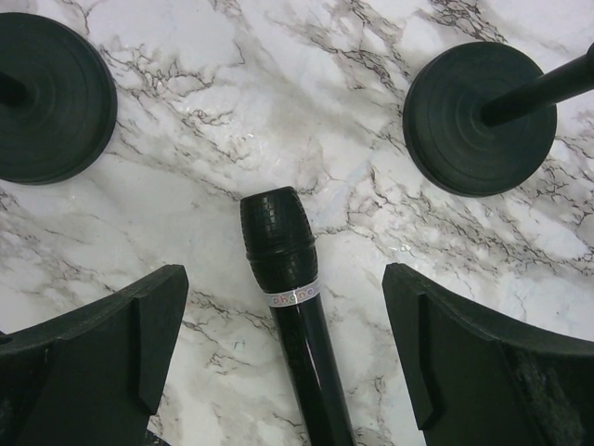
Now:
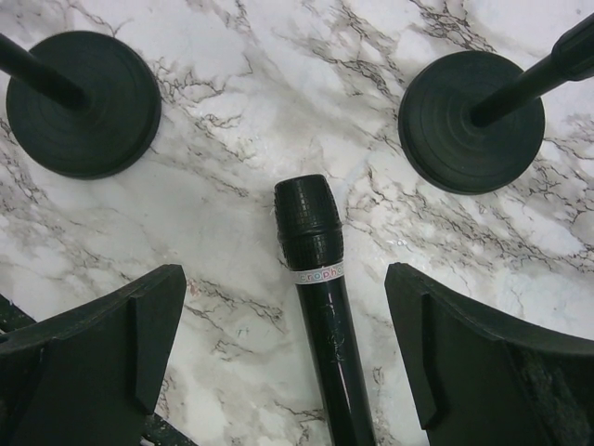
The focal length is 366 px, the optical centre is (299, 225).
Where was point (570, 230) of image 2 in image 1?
[575, 233]
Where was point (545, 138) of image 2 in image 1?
[555, 138]
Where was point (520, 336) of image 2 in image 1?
on the gripper
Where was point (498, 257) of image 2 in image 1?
[503, 262]
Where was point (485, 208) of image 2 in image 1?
[491, 211]
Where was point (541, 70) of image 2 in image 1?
[568, 74]
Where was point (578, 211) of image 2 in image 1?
[585, 213]
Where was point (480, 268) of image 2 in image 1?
[484, 274]
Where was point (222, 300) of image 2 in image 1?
[216, 312]
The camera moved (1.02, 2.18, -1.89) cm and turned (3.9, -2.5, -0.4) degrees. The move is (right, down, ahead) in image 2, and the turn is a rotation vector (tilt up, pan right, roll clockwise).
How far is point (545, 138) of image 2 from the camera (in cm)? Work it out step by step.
Match in image 1: (555, 138)
Lens distortion: small
Without the rotation = (555, 138) rotated by (-3.9, 2.5, 0.4) degrees = (576, 163)
Parallax in x = 576 − 545 = 31 px
Pixels from centre = 576 − 299 = 277 px
Depth = (focal length × move right − pixels from centre × move ahead) / parallax = (366 × 1.02 − 277 × (-1.89)) / 31 = (373.32 − (-523.53)) / 31 = 896.85 / 31 = 28.9 cm
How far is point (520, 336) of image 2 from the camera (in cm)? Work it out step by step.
Match in image 1: it moves with the camera, so can't triangulate
Depth ≈ 7.2 cm
